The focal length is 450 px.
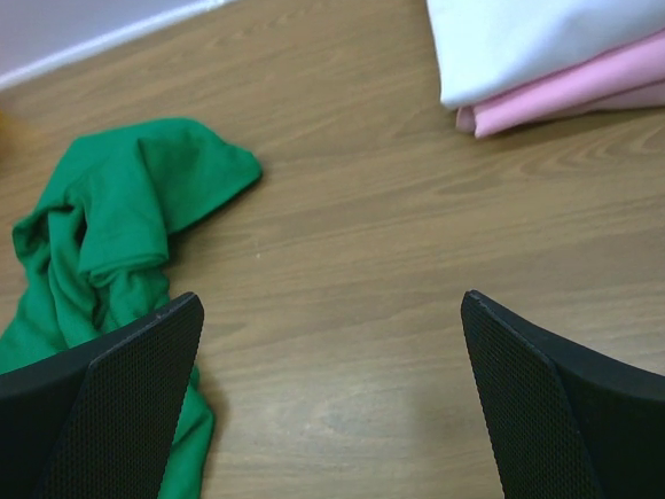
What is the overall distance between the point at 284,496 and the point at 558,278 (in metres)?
0.21

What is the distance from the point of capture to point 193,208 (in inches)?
14.32

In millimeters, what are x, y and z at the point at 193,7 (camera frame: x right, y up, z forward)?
(-165, 287, 530)

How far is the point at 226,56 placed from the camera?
464 millimetres

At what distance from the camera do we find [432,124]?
1.095ft

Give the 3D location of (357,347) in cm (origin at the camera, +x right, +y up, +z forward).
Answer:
(1.6, -6.2, 28.8)

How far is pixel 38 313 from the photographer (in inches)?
15.05

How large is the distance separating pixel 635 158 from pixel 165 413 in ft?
0.95

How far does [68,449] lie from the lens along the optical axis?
0.265 ft

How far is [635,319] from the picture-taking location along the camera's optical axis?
0.23m

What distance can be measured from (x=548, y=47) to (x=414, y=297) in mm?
166

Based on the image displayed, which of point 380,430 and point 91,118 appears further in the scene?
point 91,118

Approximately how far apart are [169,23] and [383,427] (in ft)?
1.69

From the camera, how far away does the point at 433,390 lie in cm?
25.9

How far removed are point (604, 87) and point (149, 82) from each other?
446mm

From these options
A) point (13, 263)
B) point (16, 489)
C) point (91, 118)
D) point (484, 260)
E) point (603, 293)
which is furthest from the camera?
point (91, 118)

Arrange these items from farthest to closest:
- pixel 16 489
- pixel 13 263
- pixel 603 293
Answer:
pixel 13 263 > pixel 603 293 > pixel 16 489

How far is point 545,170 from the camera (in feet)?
0.94

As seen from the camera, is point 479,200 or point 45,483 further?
point 479,200

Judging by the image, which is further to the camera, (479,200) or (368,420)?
(479,200)

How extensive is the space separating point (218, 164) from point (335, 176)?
0.10 meters

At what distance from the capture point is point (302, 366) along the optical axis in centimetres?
29.7

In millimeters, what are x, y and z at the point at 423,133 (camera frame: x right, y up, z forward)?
(68, 87, 333)
